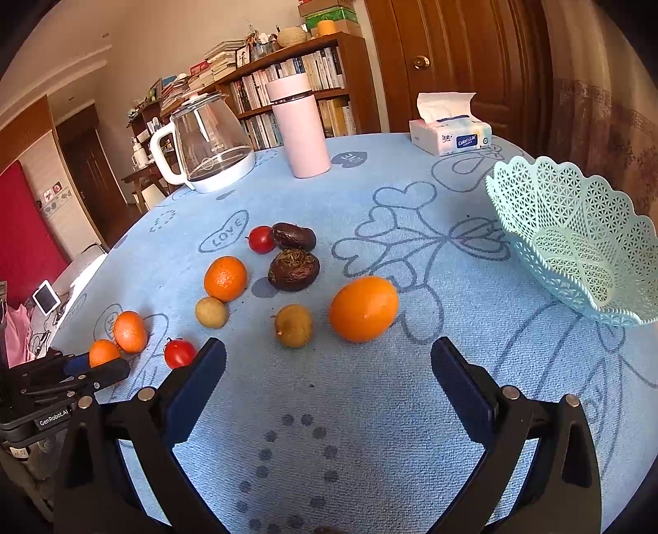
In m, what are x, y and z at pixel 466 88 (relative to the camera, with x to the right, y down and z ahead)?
(0.613, -0.795, 0.768)

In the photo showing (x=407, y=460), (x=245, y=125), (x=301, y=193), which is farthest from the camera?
(x=245, y=125)

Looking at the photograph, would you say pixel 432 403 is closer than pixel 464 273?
Yes

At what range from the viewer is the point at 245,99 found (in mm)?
1165

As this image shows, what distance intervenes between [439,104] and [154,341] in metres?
0.521

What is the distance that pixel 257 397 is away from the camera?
0.464 ft

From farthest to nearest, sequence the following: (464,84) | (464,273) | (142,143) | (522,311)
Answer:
(142,143) → (464,84) → (464,273) → (522,311)

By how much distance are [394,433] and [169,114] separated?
2.227m

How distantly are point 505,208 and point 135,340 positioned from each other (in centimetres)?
35.5

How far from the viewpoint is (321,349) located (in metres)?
0.160

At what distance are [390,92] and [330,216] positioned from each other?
109.2 centimetres

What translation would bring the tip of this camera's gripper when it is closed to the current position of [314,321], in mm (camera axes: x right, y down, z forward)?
(-10, 1, 49)

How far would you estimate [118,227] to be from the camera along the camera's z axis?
112.49 inches

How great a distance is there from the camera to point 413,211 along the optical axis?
24.9 cm

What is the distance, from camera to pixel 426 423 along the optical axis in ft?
0.359

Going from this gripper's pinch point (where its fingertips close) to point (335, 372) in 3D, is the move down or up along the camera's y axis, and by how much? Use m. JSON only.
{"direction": "down", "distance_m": 0.027}

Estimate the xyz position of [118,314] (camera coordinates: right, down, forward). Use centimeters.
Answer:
(-25.6, 5.5, 23.0)

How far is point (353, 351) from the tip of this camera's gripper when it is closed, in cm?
3.4

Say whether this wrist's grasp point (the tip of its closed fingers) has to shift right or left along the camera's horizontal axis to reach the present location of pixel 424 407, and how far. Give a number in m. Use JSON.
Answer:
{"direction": "right", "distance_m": 0.053}

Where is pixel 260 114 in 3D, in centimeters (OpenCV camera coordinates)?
(-37.1, -87.0, 119.9)

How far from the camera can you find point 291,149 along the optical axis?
0.352 metres

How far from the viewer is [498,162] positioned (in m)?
0.184

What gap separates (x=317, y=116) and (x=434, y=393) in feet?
1.210

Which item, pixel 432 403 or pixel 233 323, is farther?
pixel 233 323

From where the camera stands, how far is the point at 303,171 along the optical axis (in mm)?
370

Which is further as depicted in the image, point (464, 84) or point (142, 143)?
point (142, 143)

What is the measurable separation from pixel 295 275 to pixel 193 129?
401mm
